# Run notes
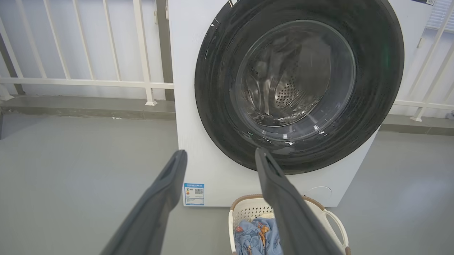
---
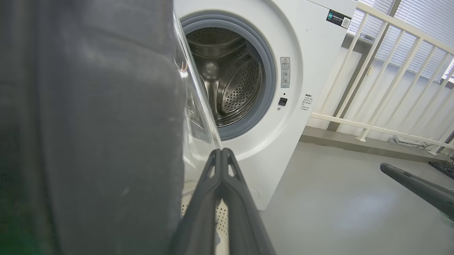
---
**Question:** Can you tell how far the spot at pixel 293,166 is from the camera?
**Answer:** 103.4 centimetres

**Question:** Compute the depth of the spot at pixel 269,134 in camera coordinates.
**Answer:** 53.6 centimetres

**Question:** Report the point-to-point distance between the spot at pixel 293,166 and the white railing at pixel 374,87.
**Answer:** 82.1 centimetres

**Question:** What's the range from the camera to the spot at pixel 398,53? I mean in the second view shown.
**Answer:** 111.9 centimetres

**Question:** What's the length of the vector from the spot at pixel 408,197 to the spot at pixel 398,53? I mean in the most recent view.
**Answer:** 90.3 centimetres

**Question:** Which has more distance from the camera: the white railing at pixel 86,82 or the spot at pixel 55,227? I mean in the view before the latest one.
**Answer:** The white railing at pixel 86,82

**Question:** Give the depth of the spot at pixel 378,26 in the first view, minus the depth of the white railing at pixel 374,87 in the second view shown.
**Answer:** -87.6 centimetres

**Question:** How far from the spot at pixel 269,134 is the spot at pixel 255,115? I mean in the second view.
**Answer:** 7.7 centimetres

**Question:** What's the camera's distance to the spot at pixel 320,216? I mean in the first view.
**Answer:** 49.4 centimetres

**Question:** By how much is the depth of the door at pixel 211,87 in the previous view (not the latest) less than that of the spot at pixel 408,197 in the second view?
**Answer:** 59.6 centimetres

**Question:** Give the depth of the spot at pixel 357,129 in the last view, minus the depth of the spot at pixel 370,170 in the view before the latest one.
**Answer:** 57.0 centimetres

